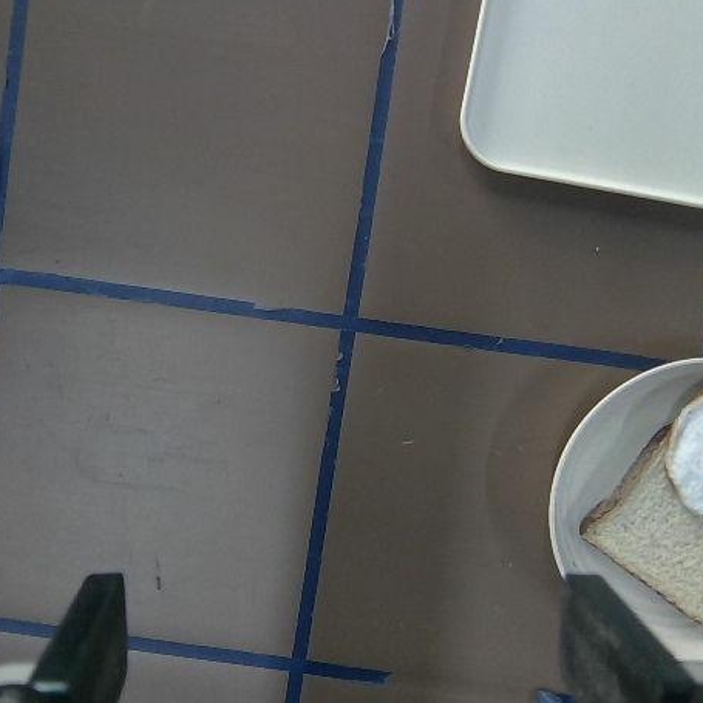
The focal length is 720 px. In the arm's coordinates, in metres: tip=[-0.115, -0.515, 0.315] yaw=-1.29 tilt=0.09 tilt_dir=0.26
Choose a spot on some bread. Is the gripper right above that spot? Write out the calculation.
Bread: at (702, 563)
Spot straight below the gripper: (304, 409)
Error right in the picture ≈ 0.258 m
Error up in the picture ≈ -0.102 m
Picture right, in the arm's axes = (cos(yaw), sin(yaw)) = (cos(-1.29), sin(-1.29)) = (0.277, -0.961)
Picture up, in the arm's axes = (-sin(yaw), cos(yaw)) = (0.961, 0.277)
Move = error right · picture right + error up · picture up = 0.258 · (0.277, -0.961) + (-0.102) · (0.961, 0.277) = (-0.027, -0.276) m
Target = tip + move = (-0.115, -0.515) + (-0.027, -0.276) = (-0.142, -0.791) m
Length of the move = √((-0.027)² + (-0.276)²) = 0.277 m
Lined up (within 0.02 m)? 0.277 ≥ 0.02, so no
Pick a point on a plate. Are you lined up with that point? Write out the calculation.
Plate: at (609, 439)
Spot straight below the gripper: (304, 409)
Error right in the picture ≈ 0.201 m
Error up in the picture ≈ -0.022 m
Picture right, in the arm's axes = (cos(yaw), sin(yaw)) = (cos(-1.29), sin(-1.29)) = (0.277, -0.961)
Picture up, in the arm's axes = (-sin(yaw), cos(yaw)) = (0.961, 0.277)
Move = error right · picture right + error up · picture up = 0.201 · (0.277, -0.961) + (-0.022) · (0.961, 0.277) = (0.035, -0.199) m
Target = tip + move = (-0.115, -0.515) + (0.035, -0.199) = (-0.080, -0.714) m
Length of the move = √(0.035² + (-0.199)²) = 0.202 m
Lined up (within 0.02 m)? 0.202 ≥ 0.02, so no
